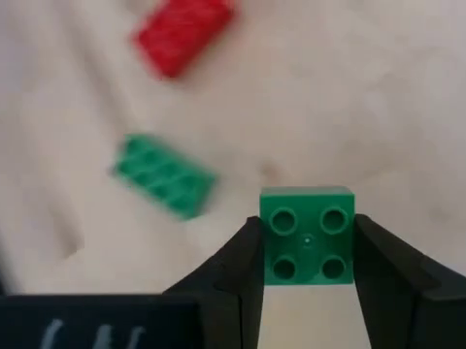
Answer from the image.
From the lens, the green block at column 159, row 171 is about 0.198 m away.
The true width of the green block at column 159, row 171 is 0.033 m.
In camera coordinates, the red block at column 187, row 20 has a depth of 0.185 m.
